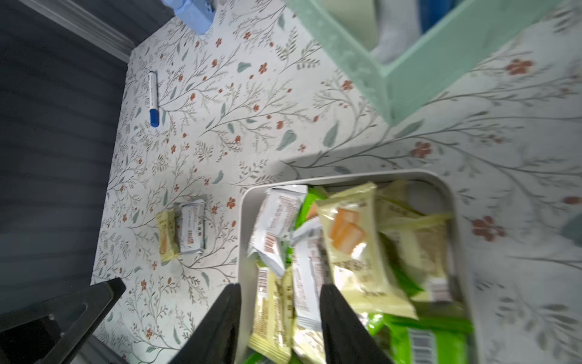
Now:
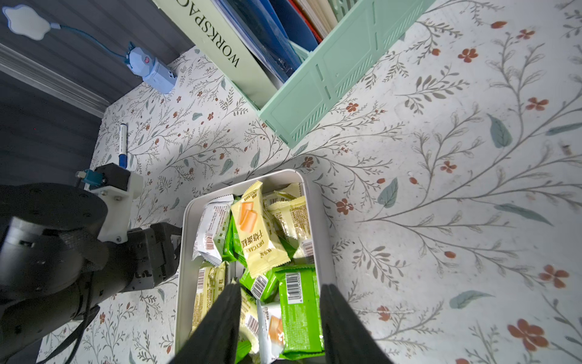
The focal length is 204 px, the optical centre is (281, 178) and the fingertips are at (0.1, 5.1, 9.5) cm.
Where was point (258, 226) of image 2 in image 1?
[364, 252]
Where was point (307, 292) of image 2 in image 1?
[444, 363]
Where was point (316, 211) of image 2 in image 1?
[459, 240]
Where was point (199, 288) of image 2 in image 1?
[260, 290]
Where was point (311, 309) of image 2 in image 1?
out of view
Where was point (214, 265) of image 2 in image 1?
[278, 272]
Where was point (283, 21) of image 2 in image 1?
out of view
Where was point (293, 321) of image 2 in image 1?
out of view
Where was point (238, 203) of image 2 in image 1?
[329, 207]
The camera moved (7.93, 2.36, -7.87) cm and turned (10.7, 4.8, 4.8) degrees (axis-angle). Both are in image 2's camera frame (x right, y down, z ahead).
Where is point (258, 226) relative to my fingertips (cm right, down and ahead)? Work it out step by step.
Same point in image 1: (364, 252)
Lens distortion: small
With the camera's turn undone = (364, 252) rotated by (-10.7, -4.8, -4.8) degrees = (359, 288)
Parallax in x = 359 - 258 = 101 px
Pixels from centre = 359 - 281 = 78 px
Depth = (focal length * move right - pixels from centre * move ahead) / parallax = (204 * 7.93 - 78 * (-7.87)) / 101 = (1617.72 - (-613.86)) / 101 = 2231.58 / 101 = 22.1 cm
Right of the camera: about -2.6 cm
Down from the camera: about 4.9 cm
From the fingertips = (right, down, depth) - fingertips = (-2.6, 4.9, 22.1) - (0.1, 5.1, 9.5) = (-2.7, -0.2, 12.6) cm
Between the fingers? no
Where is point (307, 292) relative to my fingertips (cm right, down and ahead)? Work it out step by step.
Same point in image 1: (444, 363)
Lens distortion: small
With the camera's turn undone = (444, 363) rotated by (-10.7, -4.8, -4.8) degrees = (465, 412)
Parallax in x = 465 - 307 = 158 px
Pixels from centre = 465 - 281 = 184 px
Depth = (focal length * move right - pixels from centre * move ahead) / parallax = (204 * 7.93 - 184 * (-7.87)) / 158 = (1617.72 - (-1448.08)) / 158 = 3065.8 / 158 = 19.4 cm
Right of the camera: about 2.4 cm
Down from the camera: about 10.2 cm
From the fingertips = (right, down, depth) - fingertips = (2.4, 10.2, 19.4) - (0.1, 5.1, 9.5) = (2.3, 5.1, 9.9) cm
Between the fingers? no
